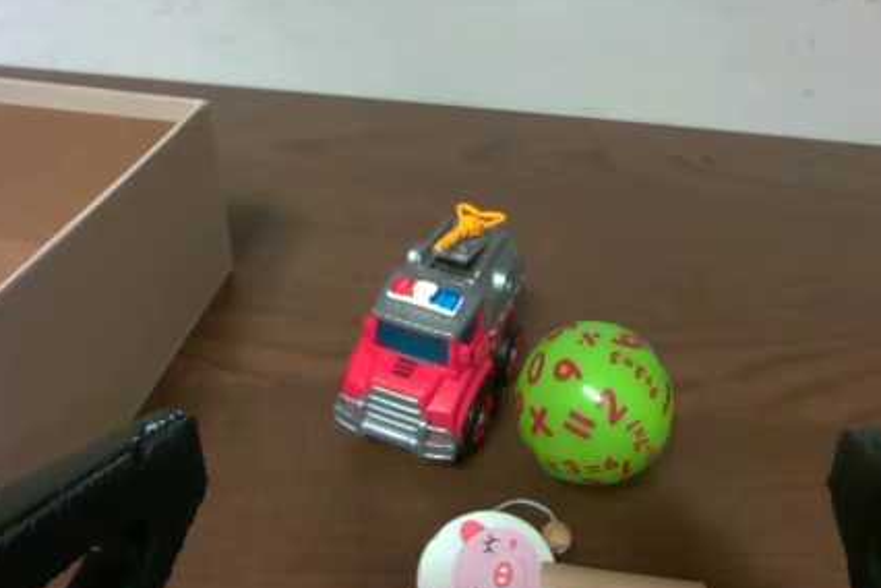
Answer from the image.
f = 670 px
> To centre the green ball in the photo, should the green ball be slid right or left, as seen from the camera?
left
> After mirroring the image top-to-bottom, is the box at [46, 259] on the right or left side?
left
